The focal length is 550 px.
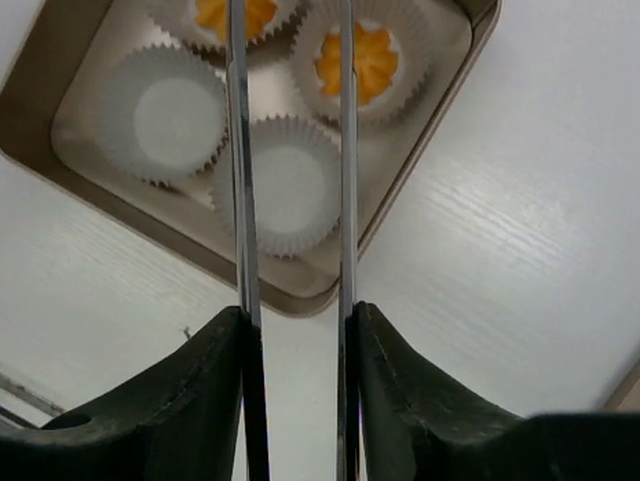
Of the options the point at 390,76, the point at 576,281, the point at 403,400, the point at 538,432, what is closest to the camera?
the point at 538,432

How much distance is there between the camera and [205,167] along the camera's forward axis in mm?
298

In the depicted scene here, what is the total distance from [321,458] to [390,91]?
21.0 centimetres

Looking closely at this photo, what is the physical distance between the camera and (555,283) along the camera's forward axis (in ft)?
0.996

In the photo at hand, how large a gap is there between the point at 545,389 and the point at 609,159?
0.134 m

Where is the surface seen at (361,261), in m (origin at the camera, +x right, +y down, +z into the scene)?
(0.023, 0.012, 0.306)

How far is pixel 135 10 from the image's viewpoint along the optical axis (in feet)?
0.972

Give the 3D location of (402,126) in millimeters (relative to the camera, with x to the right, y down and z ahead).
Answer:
(45, -62, 297)

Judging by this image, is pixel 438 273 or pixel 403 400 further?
pixel 438 273

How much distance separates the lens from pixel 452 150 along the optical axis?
0.299 m

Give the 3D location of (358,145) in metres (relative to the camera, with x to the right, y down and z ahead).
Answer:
(0.021, -0.052, 0.299)

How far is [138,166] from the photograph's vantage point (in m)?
0.286

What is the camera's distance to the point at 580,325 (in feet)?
1.001

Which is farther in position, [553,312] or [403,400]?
[553,312]

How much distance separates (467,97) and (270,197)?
0.120 metres

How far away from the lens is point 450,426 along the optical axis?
0.069m

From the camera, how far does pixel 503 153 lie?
0.979 feet

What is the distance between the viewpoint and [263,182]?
29.3 centimetres

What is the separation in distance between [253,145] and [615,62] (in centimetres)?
20.0

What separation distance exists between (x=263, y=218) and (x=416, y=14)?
0.130m

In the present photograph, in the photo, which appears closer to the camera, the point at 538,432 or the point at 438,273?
the point at 538,432

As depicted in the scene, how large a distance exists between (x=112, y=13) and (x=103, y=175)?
0.089m

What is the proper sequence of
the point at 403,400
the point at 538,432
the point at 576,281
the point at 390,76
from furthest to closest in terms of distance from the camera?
1. the point at 576,281
2. the point at 390,76
3. the point at 403,400
4. the point at 538,432
